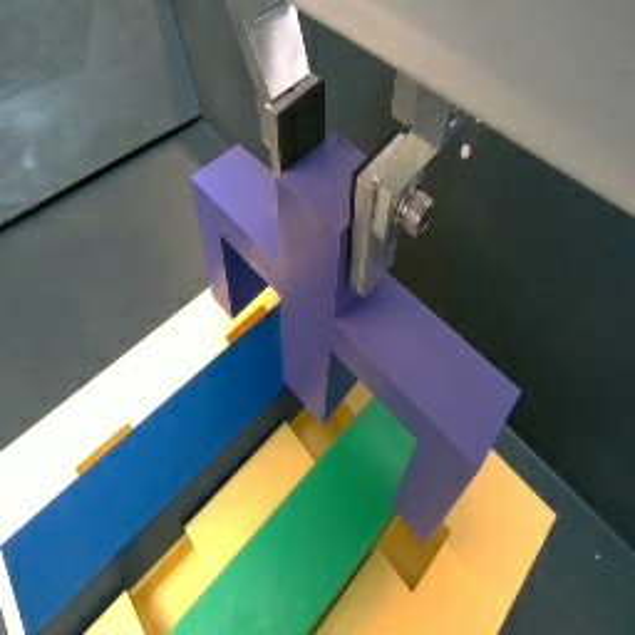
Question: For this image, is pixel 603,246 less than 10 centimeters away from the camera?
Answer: No

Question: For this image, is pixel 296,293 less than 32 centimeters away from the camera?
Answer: Yes

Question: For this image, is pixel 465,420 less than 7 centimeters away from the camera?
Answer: No

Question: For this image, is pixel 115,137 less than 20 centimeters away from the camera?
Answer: No

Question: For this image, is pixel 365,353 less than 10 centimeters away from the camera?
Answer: No

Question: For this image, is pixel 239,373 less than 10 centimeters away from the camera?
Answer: No

